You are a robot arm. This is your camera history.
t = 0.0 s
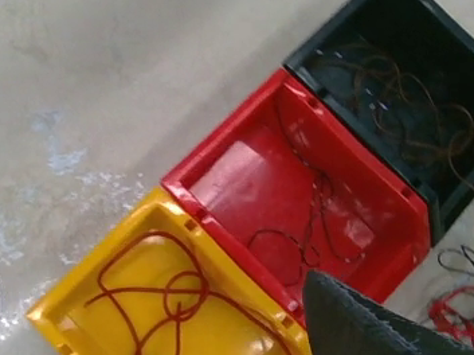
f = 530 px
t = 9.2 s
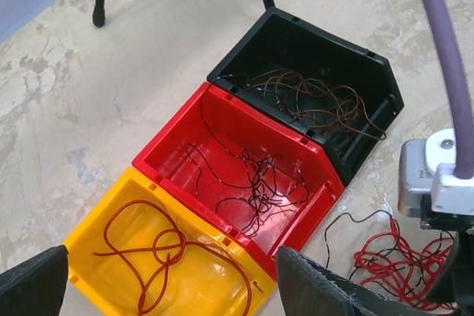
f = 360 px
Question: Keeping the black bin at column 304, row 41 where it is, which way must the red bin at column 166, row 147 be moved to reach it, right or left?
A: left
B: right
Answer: B

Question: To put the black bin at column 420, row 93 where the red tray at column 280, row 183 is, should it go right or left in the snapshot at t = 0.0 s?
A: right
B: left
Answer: B

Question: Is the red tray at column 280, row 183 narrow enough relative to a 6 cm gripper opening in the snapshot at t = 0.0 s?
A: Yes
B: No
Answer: B

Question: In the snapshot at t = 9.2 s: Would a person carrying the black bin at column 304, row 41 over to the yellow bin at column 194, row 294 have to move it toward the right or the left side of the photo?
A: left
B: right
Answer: A

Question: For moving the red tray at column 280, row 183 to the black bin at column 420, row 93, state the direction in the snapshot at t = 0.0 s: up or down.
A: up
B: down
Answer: A

